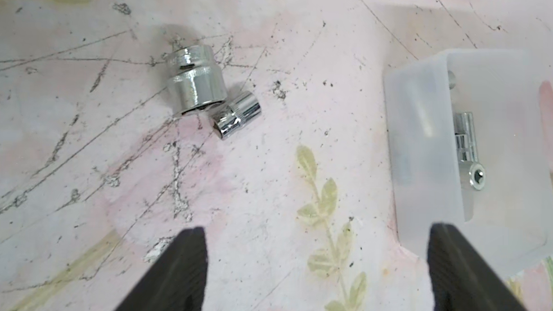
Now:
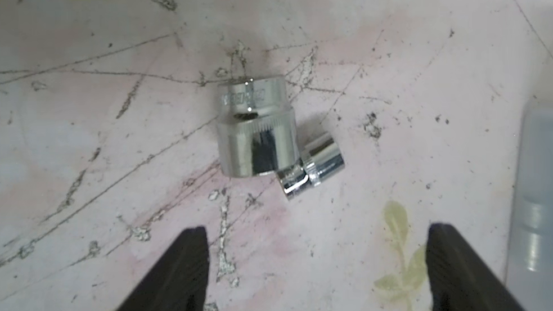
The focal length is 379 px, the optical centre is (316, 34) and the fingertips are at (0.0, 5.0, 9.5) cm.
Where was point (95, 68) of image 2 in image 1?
[73, 56]
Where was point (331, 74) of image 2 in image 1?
[245, 54]
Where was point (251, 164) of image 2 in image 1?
[193, 100]
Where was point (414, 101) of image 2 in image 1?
[306, 71]
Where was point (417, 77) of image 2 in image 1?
[305, 54]
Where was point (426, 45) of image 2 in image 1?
[308, 32]
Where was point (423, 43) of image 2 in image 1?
[306, 31]
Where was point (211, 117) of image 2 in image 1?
[161, 89]
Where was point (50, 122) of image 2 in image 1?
[40, 97]
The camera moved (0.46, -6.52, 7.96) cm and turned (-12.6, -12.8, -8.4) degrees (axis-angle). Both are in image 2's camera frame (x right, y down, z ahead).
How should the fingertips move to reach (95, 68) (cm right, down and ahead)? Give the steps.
Same point in image 1: (73, 56)
Lens distortion: small
With the camera's turn undone = (73, 56) rotated by (12.6, 12.8, 8.4) degrees = (181, -53)
Disparity in y = -53 - 68 = -121 px
Pixels from centre = -53 - 34 = -87 px
Depth = (focal length × move down - pixels from centre × move ahead) / disparity = (379 × (-6.52) - (-87) × 7.96) / (-121) = (-2471.08 - (-692.52)) / (-121) = -1778.56 / (-121) = 14.7 cm
Right of the camera = (x - centre x) × depth / focal length = (95 - 316) × 14.7 / 379 = -8.6 cm
Down from the camera = (y - centre y) × depth / focal length = (68 - 34) × 14.7 / 379 = 1.3 cm
From the fingertips = (right, down, depth) - fingertips = (-8.6, 1.3, 14.7) - (0.0, 5.0, 9.5) = (-8.6, -3.7, 5.2) cm
If I closed now, would that point be between the fingertips? no
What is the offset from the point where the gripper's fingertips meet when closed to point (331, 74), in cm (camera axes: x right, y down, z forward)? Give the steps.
Same point in image 1: (245, 54)
Lens distortion: small
With the camera's turn undone = (245, 54) rotated by (12.6, 12.8, 8.4) degrees = (334, -34)
Disparity in y = -34 - 74 = -108 px
Pixels from centre = -34 - 34 = -68 px
Depth = (focal length × move down - pixels from centre × move ahead) / disparity = (379 × (-6.52) - (-68) × 7.96) / (-108) = (-2471.08 - (-541.28)) / (-108) = -1929.8 / (-108) = 17.9 cm
Right of the camera = (x - centre x) × depth / focal length = (331 - 316) × 17.9 / 379 = 0.7 cm
Down from the camera = (y - centre y) × depth / focal length = (74 - 34) × 17.9 / 379 = 1.9 cm
From the fingertips = (right, down, depth) - fingertips = (0.7, 1.9, 17.9) - (0.0, 5.0, 9.5) = (0.7, -3.1, 8.4) cm
If I closed now, would that point be between the fingertips? no
